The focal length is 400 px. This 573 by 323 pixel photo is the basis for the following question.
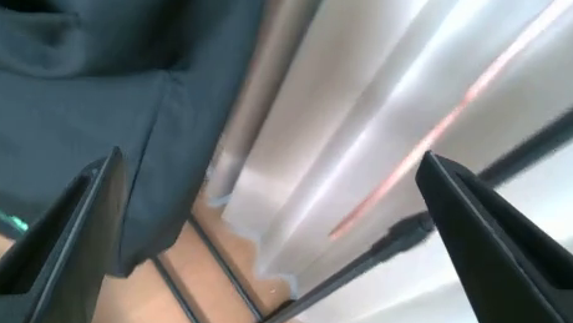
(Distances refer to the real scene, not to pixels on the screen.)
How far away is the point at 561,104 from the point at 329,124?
43.8 cm

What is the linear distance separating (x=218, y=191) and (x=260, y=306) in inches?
15.18

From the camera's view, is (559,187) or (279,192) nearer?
(559,187)

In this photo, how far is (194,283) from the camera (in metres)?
1.168

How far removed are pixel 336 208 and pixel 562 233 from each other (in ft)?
1.373

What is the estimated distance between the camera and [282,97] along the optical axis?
2.925 feet

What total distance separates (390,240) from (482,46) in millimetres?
270

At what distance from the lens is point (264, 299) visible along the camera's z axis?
121.5 centimetres

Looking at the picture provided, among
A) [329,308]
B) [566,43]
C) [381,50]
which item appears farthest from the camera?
[329,308]

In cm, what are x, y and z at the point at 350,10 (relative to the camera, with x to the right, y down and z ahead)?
(10.2, -24.6, 68.8)

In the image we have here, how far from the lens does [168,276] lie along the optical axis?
3.730 feet

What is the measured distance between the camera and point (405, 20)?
0.652 m

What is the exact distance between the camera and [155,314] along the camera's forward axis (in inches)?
42.19

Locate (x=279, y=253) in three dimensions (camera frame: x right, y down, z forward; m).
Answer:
(-0.022, 0.261, 1.131)

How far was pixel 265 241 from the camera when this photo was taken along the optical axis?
4.011 ft

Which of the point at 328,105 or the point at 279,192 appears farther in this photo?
the point at 279,192

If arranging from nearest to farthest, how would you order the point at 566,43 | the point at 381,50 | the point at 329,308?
the point at 566,43 → the point at 381,50 → the point at 329,308

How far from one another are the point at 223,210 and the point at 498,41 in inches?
39.08

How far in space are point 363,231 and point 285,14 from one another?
1.560 ft

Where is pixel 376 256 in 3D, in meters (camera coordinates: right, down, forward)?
(0.115, 0.122, 0.526)

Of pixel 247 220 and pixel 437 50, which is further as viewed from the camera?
pixel 247 220

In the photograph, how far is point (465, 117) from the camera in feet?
1.975

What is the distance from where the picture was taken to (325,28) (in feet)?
2.416
